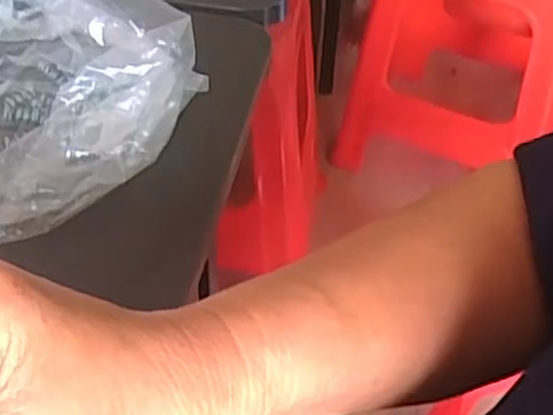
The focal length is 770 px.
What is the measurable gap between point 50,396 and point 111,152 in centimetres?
20.8

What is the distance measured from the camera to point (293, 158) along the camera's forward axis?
4.532ft

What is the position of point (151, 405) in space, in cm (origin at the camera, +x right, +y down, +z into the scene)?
(-3.2, 5.0, 19.4)

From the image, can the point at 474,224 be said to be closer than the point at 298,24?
Yes

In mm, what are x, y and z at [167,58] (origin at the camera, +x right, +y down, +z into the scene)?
(-56, -76, 392)

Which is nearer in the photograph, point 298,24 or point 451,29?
point 298,24

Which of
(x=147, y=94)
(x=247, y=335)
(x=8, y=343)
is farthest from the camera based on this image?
(x=147, y=94)

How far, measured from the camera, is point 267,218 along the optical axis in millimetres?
1428

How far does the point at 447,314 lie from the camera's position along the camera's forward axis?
292mm

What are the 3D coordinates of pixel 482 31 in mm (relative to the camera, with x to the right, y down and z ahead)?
(424, -363, 1590)

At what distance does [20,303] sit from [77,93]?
0.722 feet

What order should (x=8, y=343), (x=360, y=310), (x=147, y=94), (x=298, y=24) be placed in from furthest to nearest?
(x=298, y=24) → (x=147, y=94) → (x=360, y=310) → (x=8, y=343)

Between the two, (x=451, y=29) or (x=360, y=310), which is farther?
(x=451, y=29)

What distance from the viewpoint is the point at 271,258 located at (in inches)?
57.83

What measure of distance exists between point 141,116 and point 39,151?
0.177 ft

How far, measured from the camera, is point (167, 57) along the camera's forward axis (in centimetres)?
39.2

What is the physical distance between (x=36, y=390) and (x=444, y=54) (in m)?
1.60

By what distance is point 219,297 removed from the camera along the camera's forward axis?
0.828 ft

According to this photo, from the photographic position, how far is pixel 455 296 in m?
0.29

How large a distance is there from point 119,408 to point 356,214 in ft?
4.45

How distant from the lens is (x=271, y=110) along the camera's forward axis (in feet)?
4.13

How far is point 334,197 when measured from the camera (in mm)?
1488

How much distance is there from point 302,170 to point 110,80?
3.419 feet
